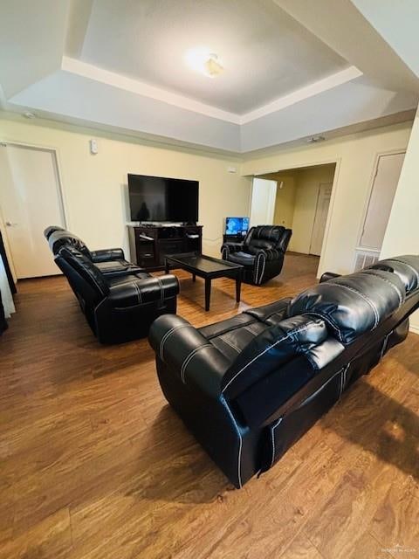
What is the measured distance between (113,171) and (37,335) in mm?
3096

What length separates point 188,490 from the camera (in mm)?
1059

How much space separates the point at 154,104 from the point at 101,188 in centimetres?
160

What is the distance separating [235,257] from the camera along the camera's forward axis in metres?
3.97

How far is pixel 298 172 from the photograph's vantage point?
6992 mm

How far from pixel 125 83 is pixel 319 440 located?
14.3 ft

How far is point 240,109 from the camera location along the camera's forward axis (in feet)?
12.8

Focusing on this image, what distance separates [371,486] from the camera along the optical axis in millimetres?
1094

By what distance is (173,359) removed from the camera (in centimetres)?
108

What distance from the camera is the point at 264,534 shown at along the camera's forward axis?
3.02 feet

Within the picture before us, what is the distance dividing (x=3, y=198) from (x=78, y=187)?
3.44 feet

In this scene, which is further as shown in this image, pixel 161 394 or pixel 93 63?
pixel 93 63

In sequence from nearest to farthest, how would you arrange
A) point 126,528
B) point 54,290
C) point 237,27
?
point 126,528 < point 237,27 < point 54,290

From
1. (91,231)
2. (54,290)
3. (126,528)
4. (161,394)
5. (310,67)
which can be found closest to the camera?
(126,528)

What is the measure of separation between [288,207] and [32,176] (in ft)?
21.2

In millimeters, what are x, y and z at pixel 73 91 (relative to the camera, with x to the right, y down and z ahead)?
(-1760, -2440, 2967)

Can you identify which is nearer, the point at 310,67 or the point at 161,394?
the point at 161,394

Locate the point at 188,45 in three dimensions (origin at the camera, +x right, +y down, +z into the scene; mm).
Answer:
(-214, -2436, 2387)

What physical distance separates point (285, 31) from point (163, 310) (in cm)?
288

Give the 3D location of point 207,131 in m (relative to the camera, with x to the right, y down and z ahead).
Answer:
(-0.04, -2.69, 4.16)

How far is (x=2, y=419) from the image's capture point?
137cm

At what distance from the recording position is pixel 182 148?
464 centimetres

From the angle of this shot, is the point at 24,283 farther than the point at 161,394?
Yes
